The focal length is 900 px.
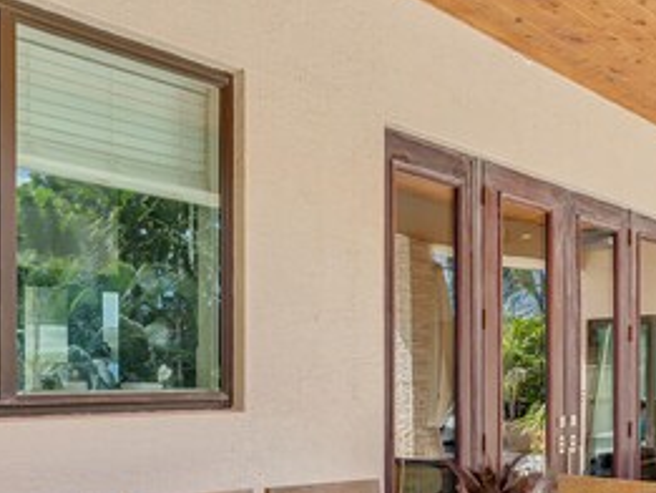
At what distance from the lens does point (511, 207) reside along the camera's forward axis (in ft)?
15.7

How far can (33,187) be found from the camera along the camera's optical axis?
276cm

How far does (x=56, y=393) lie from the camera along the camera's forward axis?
268 cm

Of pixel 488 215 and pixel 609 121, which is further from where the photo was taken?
pixel 609 121

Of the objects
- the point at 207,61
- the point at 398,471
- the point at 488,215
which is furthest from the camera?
the point at 488,215

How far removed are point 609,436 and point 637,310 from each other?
2.86 feet

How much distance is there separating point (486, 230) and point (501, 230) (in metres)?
0.16

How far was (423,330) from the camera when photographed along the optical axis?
413 cm

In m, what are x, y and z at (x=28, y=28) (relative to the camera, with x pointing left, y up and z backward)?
(0.88, 0.63, -2.80)

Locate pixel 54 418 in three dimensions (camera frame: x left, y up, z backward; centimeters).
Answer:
(80, -50, -261)

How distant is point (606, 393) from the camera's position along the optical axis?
5691 millimetres

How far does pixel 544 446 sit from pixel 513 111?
1822 mm

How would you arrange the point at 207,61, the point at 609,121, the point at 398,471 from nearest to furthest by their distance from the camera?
the point at 207,61 → the point at 398,471 → the point at 609,121

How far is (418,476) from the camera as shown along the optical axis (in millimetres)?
4016

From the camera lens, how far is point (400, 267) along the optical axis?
13.2 feet

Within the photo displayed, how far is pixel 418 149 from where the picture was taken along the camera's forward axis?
4.14 meters

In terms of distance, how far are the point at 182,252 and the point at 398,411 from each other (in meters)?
1.31

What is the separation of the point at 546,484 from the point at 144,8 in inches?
119

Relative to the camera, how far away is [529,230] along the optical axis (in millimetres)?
4931

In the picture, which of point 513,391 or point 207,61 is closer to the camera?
point 207,61

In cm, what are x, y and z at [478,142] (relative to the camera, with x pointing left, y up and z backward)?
(-73, 49, -445)

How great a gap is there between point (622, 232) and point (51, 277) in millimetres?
4037
